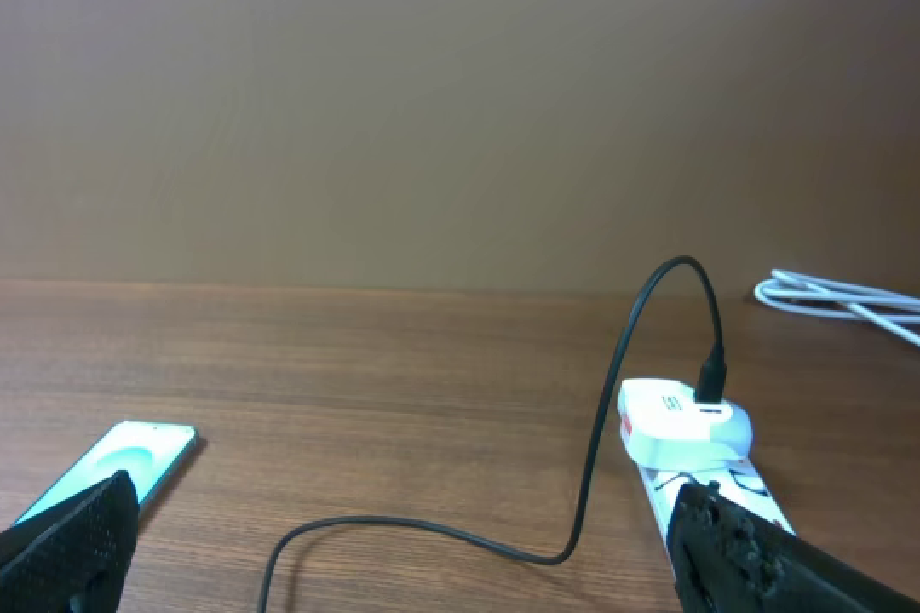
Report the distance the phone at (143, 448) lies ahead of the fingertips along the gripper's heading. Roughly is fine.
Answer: 23 cm.
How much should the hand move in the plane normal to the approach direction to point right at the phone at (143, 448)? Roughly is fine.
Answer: Left by 18 cm; down by 18 cm.
